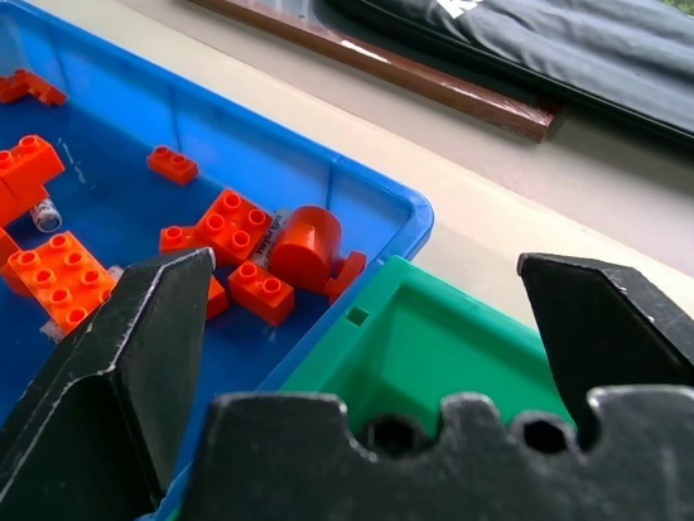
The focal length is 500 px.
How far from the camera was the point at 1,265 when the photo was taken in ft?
0.831

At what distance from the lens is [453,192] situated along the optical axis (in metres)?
0.326

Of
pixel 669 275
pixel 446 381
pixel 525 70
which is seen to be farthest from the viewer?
pixel 525 70

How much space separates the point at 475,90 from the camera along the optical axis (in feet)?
1.238

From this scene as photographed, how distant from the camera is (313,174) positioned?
0.811ft

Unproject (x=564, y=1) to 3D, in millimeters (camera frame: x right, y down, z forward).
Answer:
(192, -228, 435)

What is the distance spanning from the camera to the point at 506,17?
0.409m

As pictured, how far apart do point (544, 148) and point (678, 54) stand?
0.461 feet

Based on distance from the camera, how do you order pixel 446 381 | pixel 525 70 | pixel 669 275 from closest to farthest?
pixel 446 381
pixel 669 275
pixel 525 70

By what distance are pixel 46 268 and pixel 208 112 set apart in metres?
0.114

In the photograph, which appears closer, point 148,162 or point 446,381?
point 446,381

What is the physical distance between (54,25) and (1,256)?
0.154 m

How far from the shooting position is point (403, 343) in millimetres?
194

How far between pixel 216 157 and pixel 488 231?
0.551ft

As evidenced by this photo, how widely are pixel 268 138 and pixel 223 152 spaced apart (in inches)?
1.62

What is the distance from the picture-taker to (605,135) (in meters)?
0.373

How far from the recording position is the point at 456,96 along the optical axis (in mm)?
381

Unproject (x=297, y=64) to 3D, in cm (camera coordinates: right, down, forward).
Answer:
(-4.3, -16.9, 42.4)

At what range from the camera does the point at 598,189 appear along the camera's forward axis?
0.333 m

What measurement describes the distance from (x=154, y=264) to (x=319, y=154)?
16.7 cm

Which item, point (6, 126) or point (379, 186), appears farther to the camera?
point (6, 126)

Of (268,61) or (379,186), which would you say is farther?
(268,61)

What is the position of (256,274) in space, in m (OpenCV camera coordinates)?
(-0.043, 0.006, 0.236)
